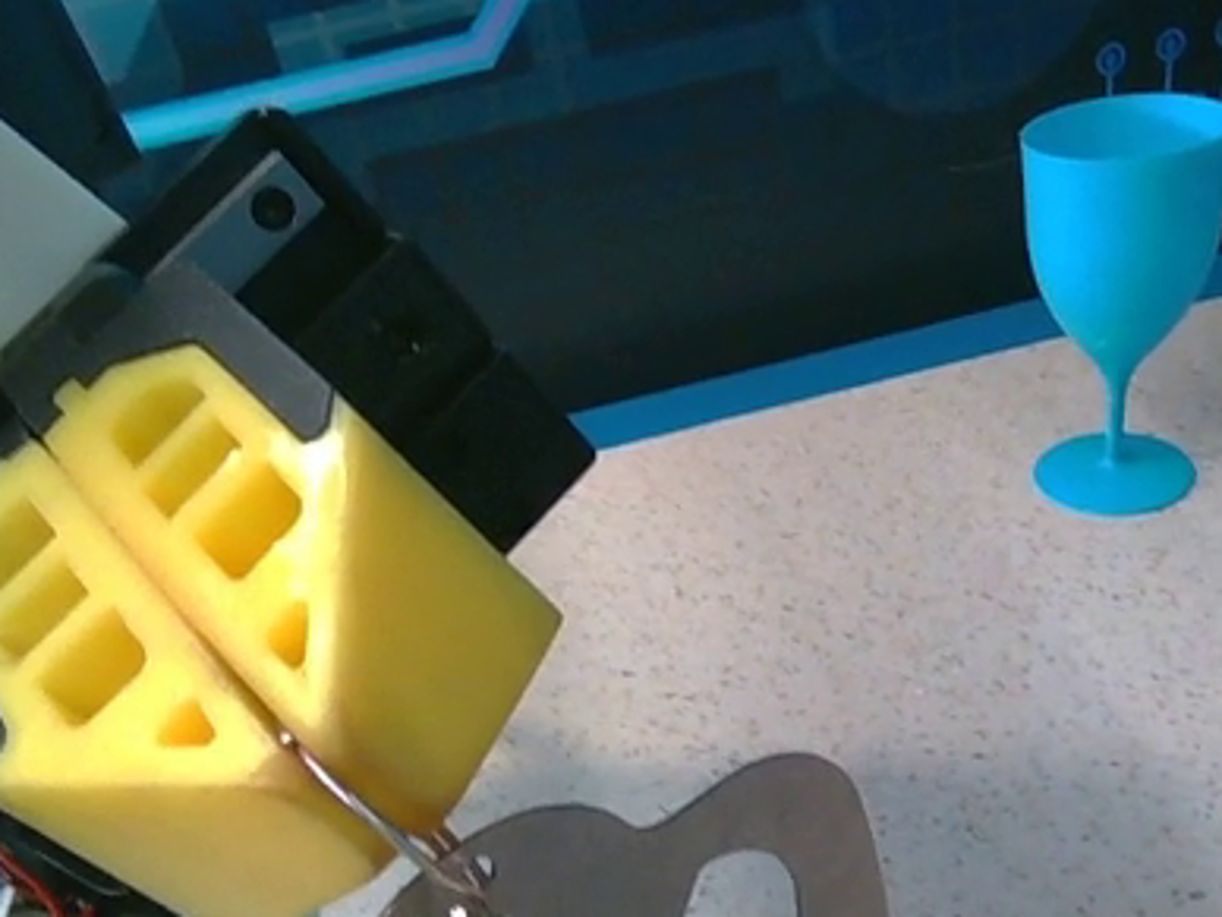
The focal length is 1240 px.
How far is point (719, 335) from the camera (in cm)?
76.3
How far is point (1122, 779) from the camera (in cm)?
44.8
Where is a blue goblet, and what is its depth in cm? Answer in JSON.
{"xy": [1122, 171], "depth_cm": 47.3}
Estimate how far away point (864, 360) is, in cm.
75.7
